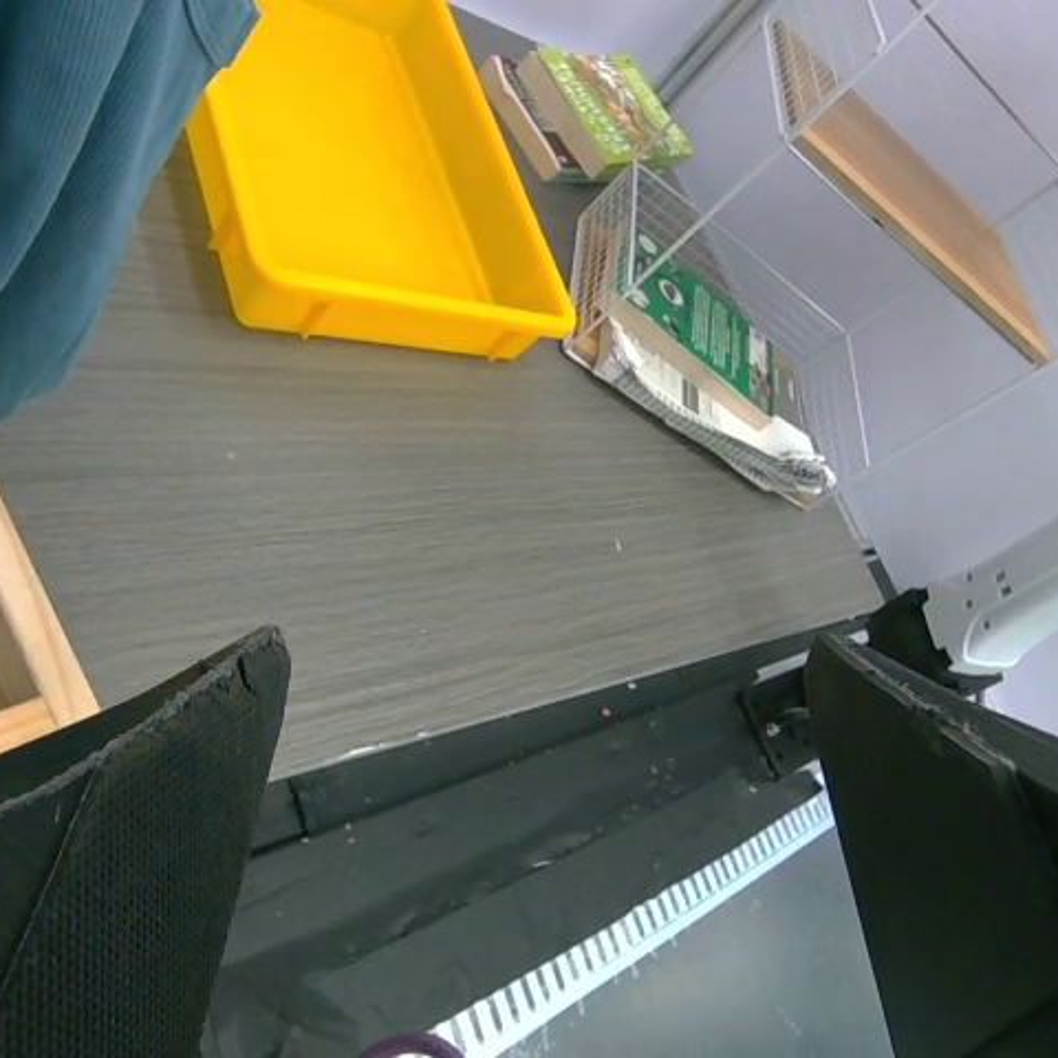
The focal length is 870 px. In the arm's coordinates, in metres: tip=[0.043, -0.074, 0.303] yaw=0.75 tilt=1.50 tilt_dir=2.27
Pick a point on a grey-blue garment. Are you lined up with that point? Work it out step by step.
Grey-blue garment: pixel (27, 120)
Going straight down, the gripper lands at: (113, 914)
Error right in the image ≈ -0.115 m
Error up in the image ≈ 0.138 m
Image right, in the arm's axes = (cos(yaw), sin(yaw)) = (cos(0.75), sin(0.75)) = (0.732, 0.682)
Image up, in the arm's axes = (-sin(yaw), cos(yaw)) = (-0.682, 0.732)
Move = error right × image right + error up × image up = -0.115 × (0.732, 0.682) + 0.138 × (-0.682, 0.732) = (-0.178, 0.023) m
New position = tip + move = (0.043, -0.074) + (-0.178, 0.023) = (-0.135, -0.051) m
Distance to move = √((-0.178)² + 0.023²) = 0.179 m
Lined up (within 0.02 m)? 0.179 ≥ 0.02, so no
